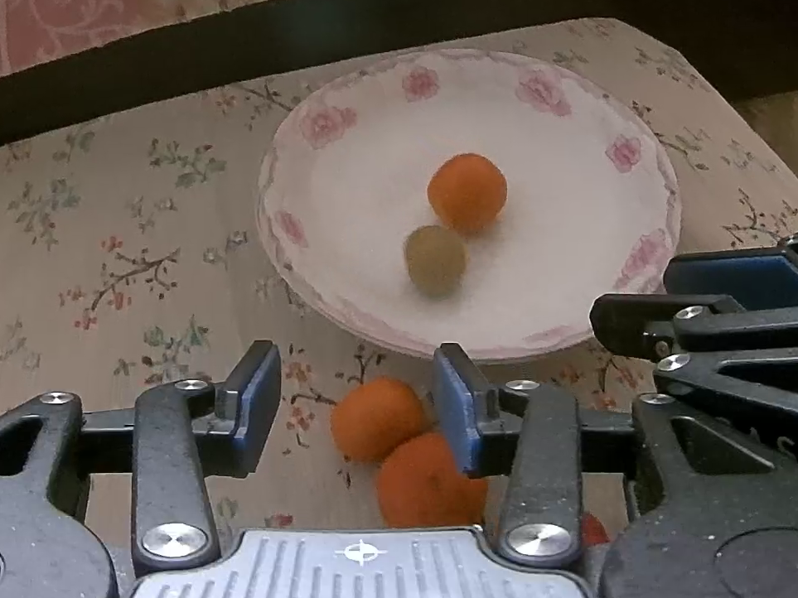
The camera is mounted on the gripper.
Input: If only the right half of the picture were kept, would the part of the floral cloth at (97, 262) be cropped out?
(1) yes
(2) no
Output: 1
Input: If an object at the centre and the floral cloth at (97, 262) were listed from right to left, would the floral cloth at (97, 262) be listed before or after the centre object?
(1) before
(2) after
Output: 2
